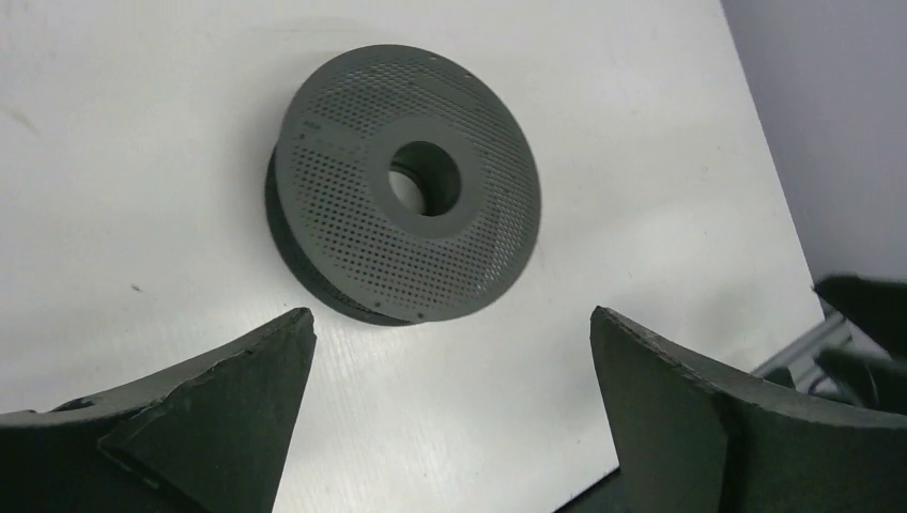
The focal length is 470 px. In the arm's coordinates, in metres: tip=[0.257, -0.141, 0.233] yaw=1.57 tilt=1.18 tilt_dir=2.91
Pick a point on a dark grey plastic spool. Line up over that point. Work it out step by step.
Dark grey plastic spool: pixel (391, 111)
Going straight down, the gripper lands at: (316, 350)
Error right in the image ≈ 0.023 m
Error up in the image ≈ 0.157 m
Image right, in the arm's axes = (cos(yaw), sin(yaw)) = (cos(1.57), sin(1.57)) = (0.001, 1.000)
Image up, in the arm's axes = (-sin(yaw), cos(yaw)) = (-1.000, 0.001)
Move = error right × image right + error up × image up = 0.023 × (0.001, 1.000) + 0.157 × (-1.000, 0.001) = (-0.157, 0.023) m
New position = tip + move = (0.257, -0.141) + (-0.157, 0.023) = (0.100, -0.118) m
Distance to move = √((-0.157)² + 0.023²) = 0.159 m
Already lined up (within 0.02 m)? 0.159 ≥ 0.02, so no
